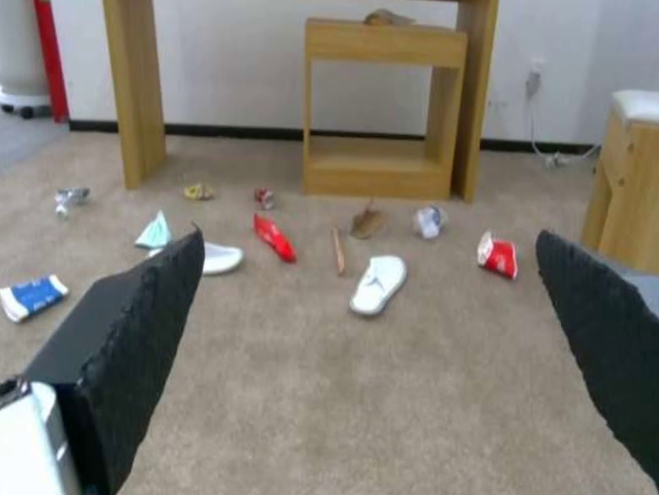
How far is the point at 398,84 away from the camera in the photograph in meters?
2.099

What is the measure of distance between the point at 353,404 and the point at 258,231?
0.638m

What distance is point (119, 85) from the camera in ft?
4.774

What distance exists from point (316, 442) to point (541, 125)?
202.2cm

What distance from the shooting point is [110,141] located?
6.644ft

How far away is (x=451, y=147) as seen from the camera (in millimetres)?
1562

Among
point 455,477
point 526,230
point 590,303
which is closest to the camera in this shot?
point 590,303

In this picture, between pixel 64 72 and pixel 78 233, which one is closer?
pixel 78 233

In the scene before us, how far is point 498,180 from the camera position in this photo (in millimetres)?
1822

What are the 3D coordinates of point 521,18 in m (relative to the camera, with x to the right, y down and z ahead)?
(0.971, -0.869, 2.001)

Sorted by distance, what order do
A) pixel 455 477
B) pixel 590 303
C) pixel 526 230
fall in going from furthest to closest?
pixel 526 230
pixel 455 477
pixel 590 303

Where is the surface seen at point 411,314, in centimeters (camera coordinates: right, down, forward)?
(21.1, 12.8, 103.0)

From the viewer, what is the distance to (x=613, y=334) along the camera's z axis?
3.36 inches

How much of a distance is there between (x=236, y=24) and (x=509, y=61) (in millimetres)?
1396

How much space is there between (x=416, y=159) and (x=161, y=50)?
1330 mm

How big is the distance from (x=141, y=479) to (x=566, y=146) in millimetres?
2361

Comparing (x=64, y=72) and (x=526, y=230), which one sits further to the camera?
(x=64, y=72)

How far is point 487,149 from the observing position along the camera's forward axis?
220.8 cm

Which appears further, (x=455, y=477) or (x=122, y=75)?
(x=122, y=75)

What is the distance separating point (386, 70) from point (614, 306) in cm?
213.0

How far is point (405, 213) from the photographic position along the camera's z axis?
150.1cm

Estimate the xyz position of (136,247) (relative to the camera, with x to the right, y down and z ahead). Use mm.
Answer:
(-584, 0, 1230)

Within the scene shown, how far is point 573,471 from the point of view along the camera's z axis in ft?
2.281
